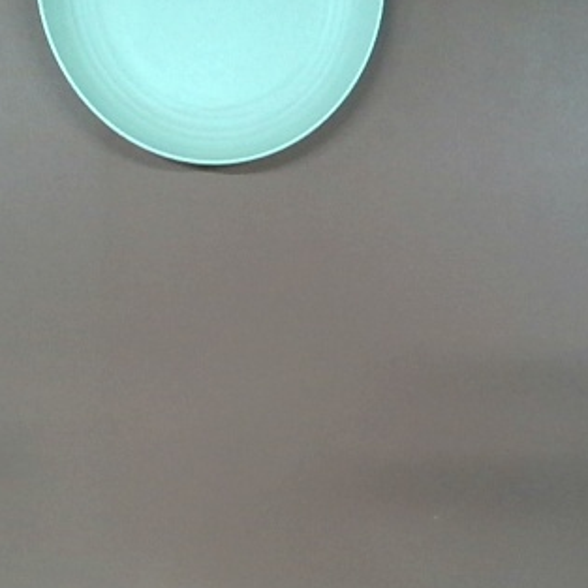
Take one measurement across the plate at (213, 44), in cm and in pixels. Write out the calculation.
Actual size ≈ 21.1 cm
Opposite edges: (53, 48), (371, 48)
Size in pixels = 371 − 53 = 318 px
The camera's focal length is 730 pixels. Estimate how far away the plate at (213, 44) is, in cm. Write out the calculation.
Depth = focal length × actual size / size in pixels = 730 × 21.1 / 318 = 48.4 cm
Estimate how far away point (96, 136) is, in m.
0.51
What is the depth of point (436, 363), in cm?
56.4
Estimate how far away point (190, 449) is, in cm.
57.9
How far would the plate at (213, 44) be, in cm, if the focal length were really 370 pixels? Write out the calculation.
Depth = focal length × actual size / size in pixels = 370 × 21.1 / 318 = 24.6 cm
